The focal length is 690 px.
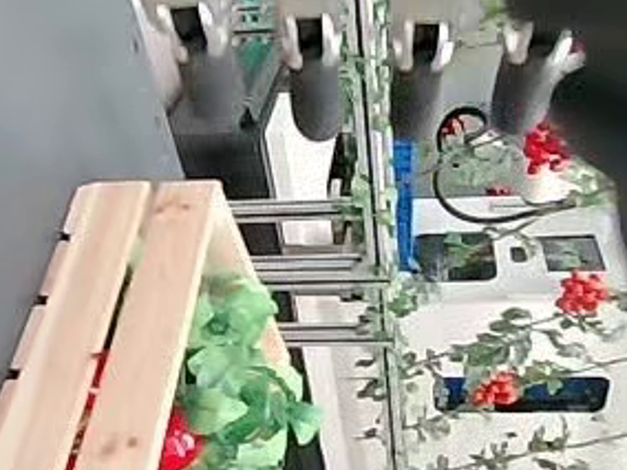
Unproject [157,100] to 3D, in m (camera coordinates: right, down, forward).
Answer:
(-0.180, -0.153, 0.885)

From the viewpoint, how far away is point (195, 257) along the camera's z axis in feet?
2.06

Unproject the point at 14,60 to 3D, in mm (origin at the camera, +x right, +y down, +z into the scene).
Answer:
(-230, -131, 602)

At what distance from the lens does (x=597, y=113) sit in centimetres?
6.7

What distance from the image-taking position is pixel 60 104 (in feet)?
2.17

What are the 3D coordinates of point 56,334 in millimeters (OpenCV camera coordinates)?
(-204, 82, 572)

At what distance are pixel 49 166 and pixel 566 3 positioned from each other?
2.006ft

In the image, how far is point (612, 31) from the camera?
6.1 centimetres

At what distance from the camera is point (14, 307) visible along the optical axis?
55.3 cm

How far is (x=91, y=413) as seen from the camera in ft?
1.73

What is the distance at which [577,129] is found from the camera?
0.232 feet

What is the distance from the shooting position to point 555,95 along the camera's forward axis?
0.08 m

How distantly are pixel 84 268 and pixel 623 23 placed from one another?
23.67 inches

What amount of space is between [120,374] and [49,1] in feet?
1.10

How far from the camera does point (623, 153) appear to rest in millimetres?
64
